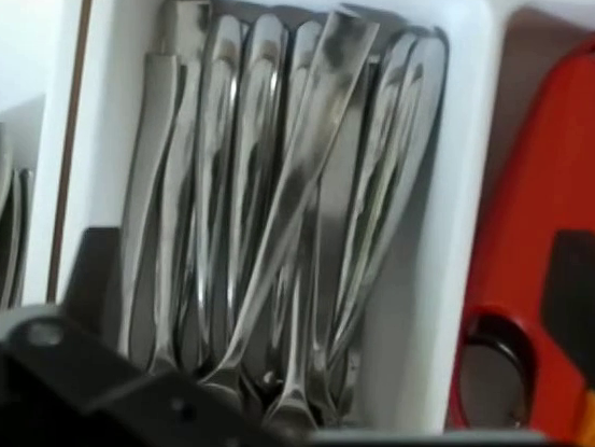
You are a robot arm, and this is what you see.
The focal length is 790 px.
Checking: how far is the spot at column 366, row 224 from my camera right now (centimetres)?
27.2 cm
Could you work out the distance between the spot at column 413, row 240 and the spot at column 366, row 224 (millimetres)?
18 mm
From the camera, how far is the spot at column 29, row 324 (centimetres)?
11.3 cm
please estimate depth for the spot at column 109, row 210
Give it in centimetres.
26.4 cm
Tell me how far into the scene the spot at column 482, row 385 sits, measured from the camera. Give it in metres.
0.271 m
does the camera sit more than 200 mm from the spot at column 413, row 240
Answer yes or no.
yes
